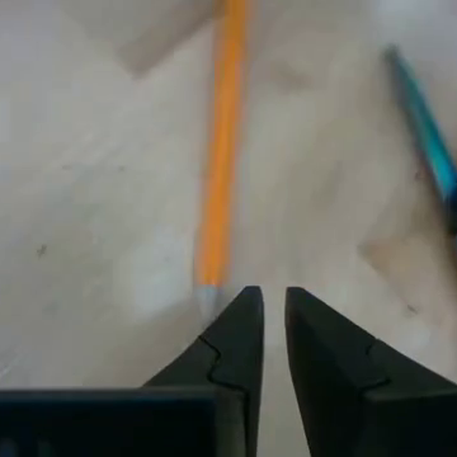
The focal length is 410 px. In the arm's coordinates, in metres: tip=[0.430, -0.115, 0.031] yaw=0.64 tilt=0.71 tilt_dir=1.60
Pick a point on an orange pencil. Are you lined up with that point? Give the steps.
Orange pencil: at (221, 151)
Going straight down, the gripper lands at: (247, 305)
Offset right in the image ≈ -0.010 m
Offset up in the image ≈ 0.047 m
Image right, in the arm's axes = (cos(yaw), sin(yaw)) = (cos(0.64), sin(0.64)) = (0.802, 0.597)
Image up, in the arm's axes = (-sin(yaw), cos(yaw)) = (-0.597, 0.802)
Move = offset right · image right + offset up · image up = -0.010 · (0.802, 0.597) + 0.047 · (-0.597, 0.802) = (-0.036, 0.032) m
Target = tip + move = (0.430, -0.115) + (-0.036, 0.032) = (0.394, -0.083) m
Length of the move = √((-0.036)² + 0.032²) = 0.048 m
Lined up (within 0.02 m)? 0.048 ≥ 0.02, so no
